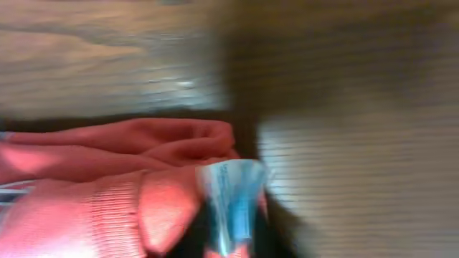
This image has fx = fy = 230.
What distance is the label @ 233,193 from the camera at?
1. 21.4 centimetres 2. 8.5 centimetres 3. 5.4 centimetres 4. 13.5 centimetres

2

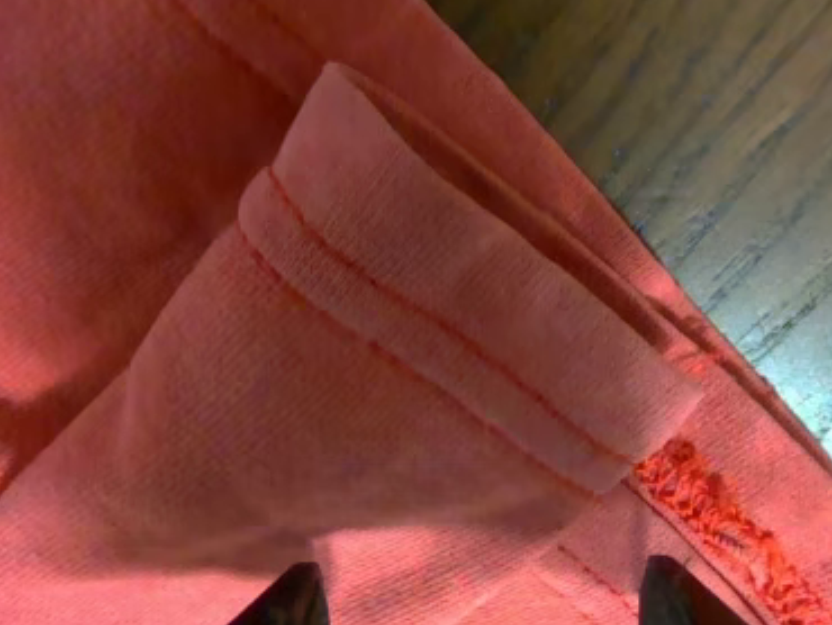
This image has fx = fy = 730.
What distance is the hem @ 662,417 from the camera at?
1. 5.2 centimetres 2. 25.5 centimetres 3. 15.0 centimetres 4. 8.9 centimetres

4

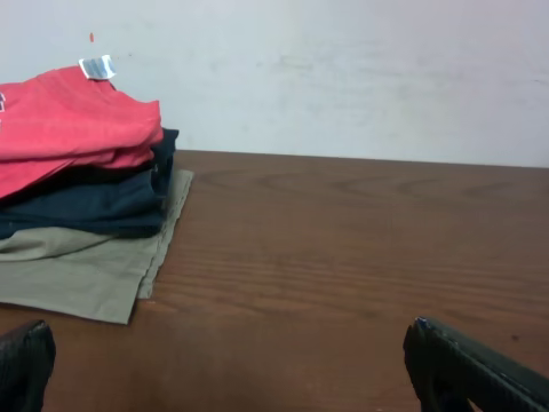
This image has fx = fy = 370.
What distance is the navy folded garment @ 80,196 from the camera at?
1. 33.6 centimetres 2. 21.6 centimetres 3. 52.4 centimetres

1

